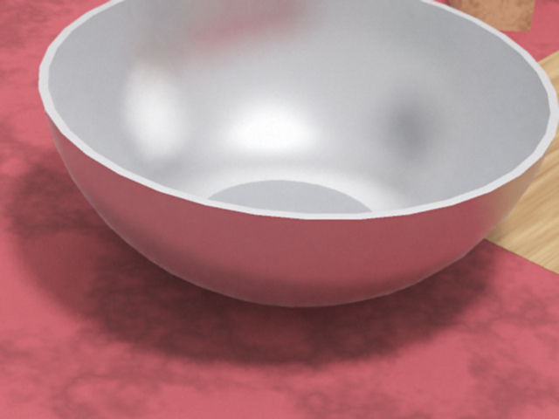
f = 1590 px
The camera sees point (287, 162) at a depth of twenty-four inches.
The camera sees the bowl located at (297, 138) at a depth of twenty-four inches.
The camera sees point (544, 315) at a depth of twenty-two inches.
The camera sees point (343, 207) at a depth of twenty-three inches.
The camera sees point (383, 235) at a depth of nineteen inches.
